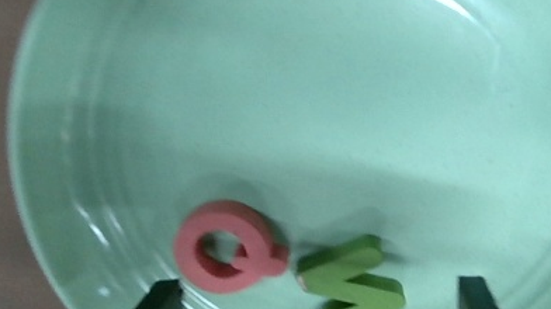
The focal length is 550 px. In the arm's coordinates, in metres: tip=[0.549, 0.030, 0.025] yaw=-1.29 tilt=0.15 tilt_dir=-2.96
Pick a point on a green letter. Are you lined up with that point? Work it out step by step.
Green letter: pixel (353, 284)
Spot straight below the gripper: (324, 253)
Error right in the picture ≈ 0.009 m
Error up in the picture ≈ -0.011 m
Picture right, in the arm's axes = (cos(yaw), sin(yaw)) = (cos(-1.29), sin(-1.29)) = (0.277, -0.961)
Picture up, in the arm's axes = (-sin(yaw), cos(yaw)) = (0.961, 0.277)
Move = error right · picture right + error up · picture up = 0.009 · (0.277, -0.961) + (-0.011) · (0.961, 0.277) = (-0.008, -0.012) m
New position = tip + move = (0.549, 0.030) + (-0.008, -0.012) = (0.541, 0.018) m
Length of the move = √((-0.008)² + (-0.012)²) = 0.014 m
Lined up (within 0.02 m)? 0.014 < 0.02, so yes
